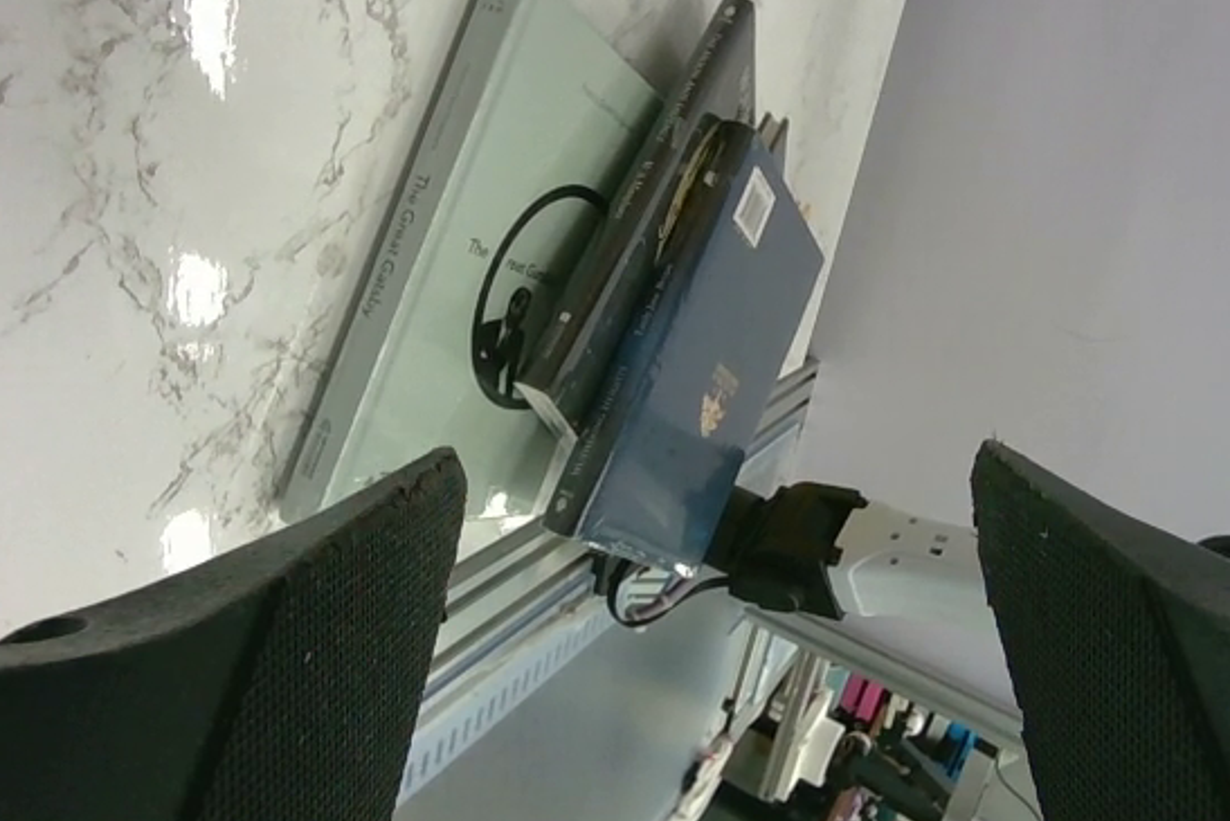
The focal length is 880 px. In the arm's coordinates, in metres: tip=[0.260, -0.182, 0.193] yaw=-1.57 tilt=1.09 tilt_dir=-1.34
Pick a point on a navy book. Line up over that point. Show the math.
Navy book: pixel (655, 459)
Going straight down, the gripper lands at: (61, 205)
Offset right in the picture ~ 0.161 m
Offset up in the picture ~ -0.207 m
Picture right, in the arm's axes = (cos(yaw), sin(yaw)) = (cos(-1.57), sin(-1.57)) = (0.001, -1.000)
Picture up, in the arm's axes = (-sin(yaw), cos(yaw)) = (1.000, 0.001)
Move = offset right * picture right + offset up * picture up = 0.161 * (0.001, -1.000) + (-0.207) * (1.000, 0.001) = (-0.207, -0.161) m
Goal = tip + move = (0.260, -0.182) + (-0.207, -0.161) = (0.053, -0.343) m
Length of the move = sqrt((-0.207)**2 + (-0.161)**2) = 0.262 m
Lined up to begin with (within 0.02 m)? 0.262 >= 0.02, so no
